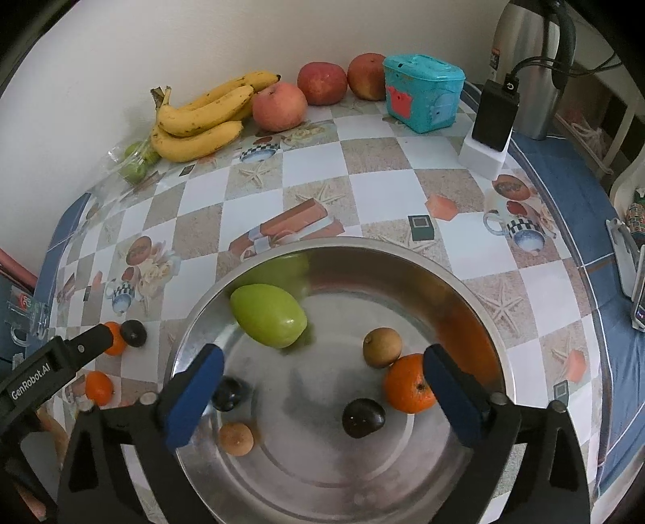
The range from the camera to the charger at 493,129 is 0.166 m.
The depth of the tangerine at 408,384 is 0.125 m.
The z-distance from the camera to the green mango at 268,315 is 0.152 m.
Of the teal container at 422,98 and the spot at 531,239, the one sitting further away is the teal container at 422,98.
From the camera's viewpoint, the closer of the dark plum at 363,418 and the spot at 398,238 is the dark plum at 363,418.
